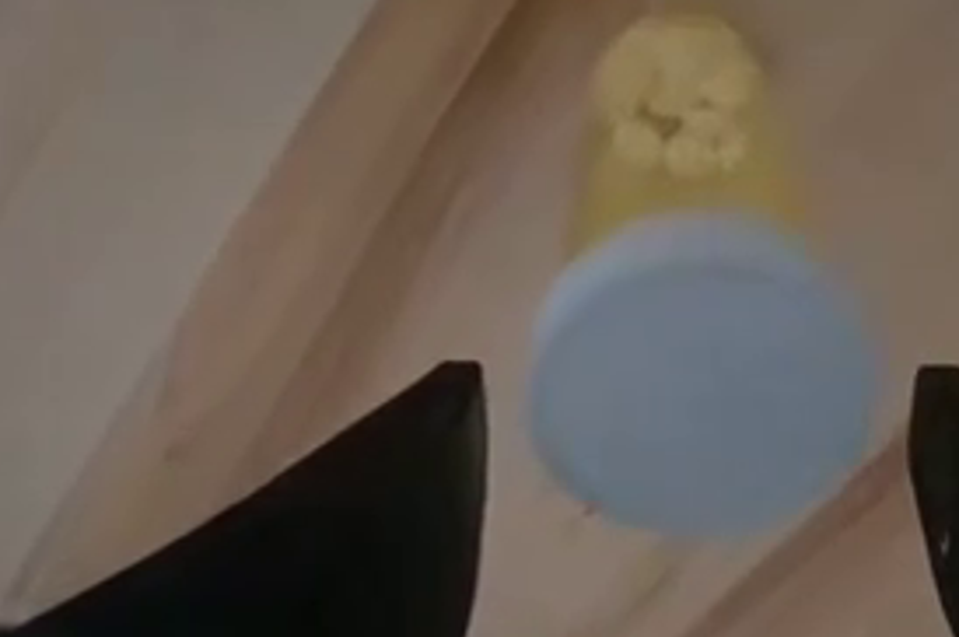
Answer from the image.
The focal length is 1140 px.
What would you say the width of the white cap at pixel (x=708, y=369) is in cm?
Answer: 2.4
